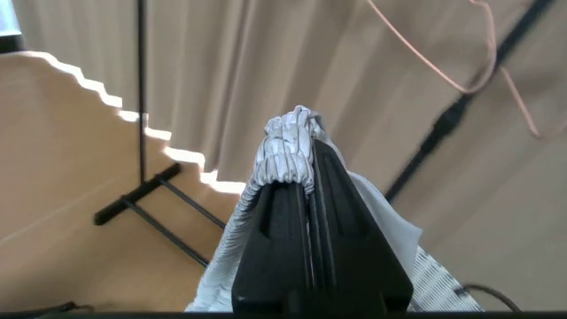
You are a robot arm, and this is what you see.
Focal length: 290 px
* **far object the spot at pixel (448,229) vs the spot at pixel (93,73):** the spot at pixel (93,73)
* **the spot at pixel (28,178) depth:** 0.998 m
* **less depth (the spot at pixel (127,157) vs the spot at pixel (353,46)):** the spot at pixel (353,46)
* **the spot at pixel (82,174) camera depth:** 1.063 m
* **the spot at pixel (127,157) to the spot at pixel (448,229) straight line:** 1.198 m
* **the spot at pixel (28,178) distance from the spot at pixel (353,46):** 1.152 m
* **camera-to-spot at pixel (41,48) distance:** 1.242 m
